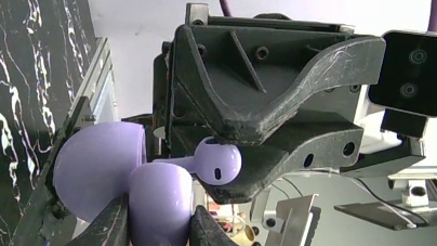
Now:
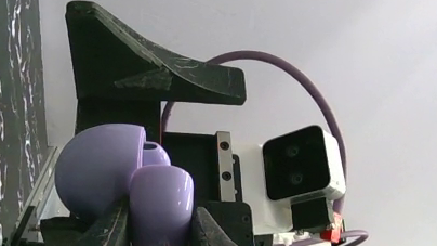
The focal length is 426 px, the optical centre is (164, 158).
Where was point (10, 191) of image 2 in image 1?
[57, 79]
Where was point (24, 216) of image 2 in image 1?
[76, 106]
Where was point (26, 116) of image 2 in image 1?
[65, 2]
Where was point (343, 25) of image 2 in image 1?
out of view
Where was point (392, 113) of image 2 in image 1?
out of view
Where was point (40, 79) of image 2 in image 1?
out of view
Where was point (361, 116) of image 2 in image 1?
out of view
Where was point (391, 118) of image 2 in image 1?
out of view
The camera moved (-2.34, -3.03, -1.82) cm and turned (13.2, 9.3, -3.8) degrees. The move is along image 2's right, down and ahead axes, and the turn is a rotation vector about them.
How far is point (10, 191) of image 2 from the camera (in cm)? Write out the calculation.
In image 1: (57, 79)
Lens distortion: small
With the camera's turn undone = (57, 79) rotated by (-13.2, -9.3, 3.8) degrees = (-15, 167)
Parallax in x = -15 − 10 = -25 px
Pixels from centre = -15 − 164 = -179 px
Depth = (focal length × move right − pixels from centre × move ahead) / parallax = (426 × (-2.34) − (-179) × (-1.82)) / (-25) = (-996.84 − 325.78) / (-25) = -1322.62 / (-25) = 52.9 cm
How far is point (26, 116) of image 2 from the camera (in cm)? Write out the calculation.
In image 1: (65, 2)
Lens distortion: small
With the camera's turn undone = (65, 2) rotated by (-13.2, -9.3, 3.8) degrees = (4, 93)
Parallax in y = 93 − 116 = -23 px
Pixels from centre = 93 − 158 = -65 px
Depth = (focal length × move down − pixels from centre × move ahead) / parallax = (426 × (-3.03) − (-65) × (-1.82)) / (-23) = (-1290.78 − 118.3) / (-23) = -1409.08 / (-23) = 61.3 cm
